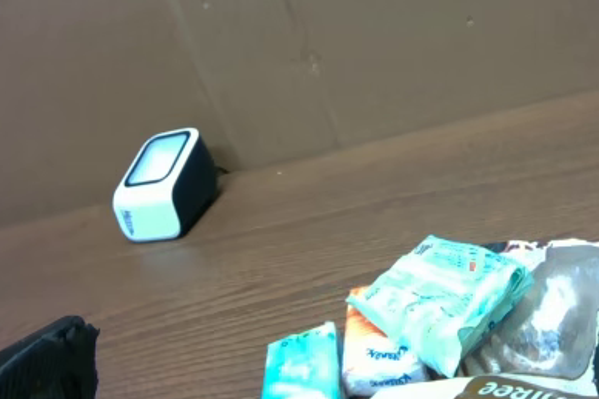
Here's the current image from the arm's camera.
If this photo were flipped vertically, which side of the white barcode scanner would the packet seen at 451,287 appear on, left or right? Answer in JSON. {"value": "right"}
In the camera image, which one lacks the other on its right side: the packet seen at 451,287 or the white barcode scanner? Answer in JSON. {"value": "the packet"}
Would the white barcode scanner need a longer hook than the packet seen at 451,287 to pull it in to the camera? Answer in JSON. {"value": "yes"}
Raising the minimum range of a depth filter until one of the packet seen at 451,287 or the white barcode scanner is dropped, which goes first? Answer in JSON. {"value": "the packet"}
